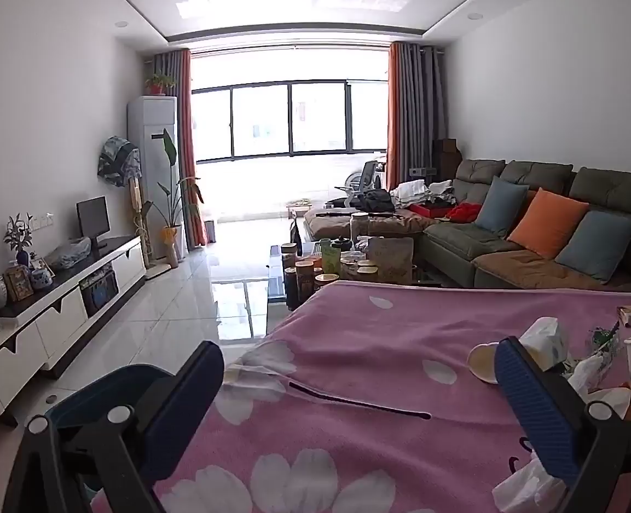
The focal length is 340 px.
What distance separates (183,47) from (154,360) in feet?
11.044

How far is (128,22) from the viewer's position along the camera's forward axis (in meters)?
2.152

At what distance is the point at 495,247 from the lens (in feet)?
5.736

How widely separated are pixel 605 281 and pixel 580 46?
167.3 centimetres

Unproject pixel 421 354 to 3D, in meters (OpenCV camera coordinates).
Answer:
(0.101, 0.096, 0.306)

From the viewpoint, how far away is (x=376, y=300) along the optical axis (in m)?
0.443

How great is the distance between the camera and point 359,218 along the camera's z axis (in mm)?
1930

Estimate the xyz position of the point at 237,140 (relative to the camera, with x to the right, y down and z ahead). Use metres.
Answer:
(-1.226, -1.757, 4.861)

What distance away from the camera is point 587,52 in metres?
1.366

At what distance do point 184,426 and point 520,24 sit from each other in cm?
329.5

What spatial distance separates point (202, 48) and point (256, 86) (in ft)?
4.676

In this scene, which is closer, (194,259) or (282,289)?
(282,289)

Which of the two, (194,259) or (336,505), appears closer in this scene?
(336,505)

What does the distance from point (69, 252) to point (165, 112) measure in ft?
6.205

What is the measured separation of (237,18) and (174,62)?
94.8 centimetres

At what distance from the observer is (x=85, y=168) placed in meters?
2.242

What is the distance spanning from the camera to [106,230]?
2449 millimetres

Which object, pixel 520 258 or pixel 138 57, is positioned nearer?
pixel 520 258

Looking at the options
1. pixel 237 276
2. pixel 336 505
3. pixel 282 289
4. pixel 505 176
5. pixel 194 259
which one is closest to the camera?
pixel 336 505

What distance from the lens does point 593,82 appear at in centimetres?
139.4

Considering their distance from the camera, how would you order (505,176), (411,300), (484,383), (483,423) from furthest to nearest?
(505,176) > (411,300) > (484,383) > (483,423)

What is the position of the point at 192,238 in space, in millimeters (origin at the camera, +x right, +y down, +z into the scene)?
(-1415, -196, 3667)

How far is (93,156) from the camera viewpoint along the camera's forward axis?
2.364 m
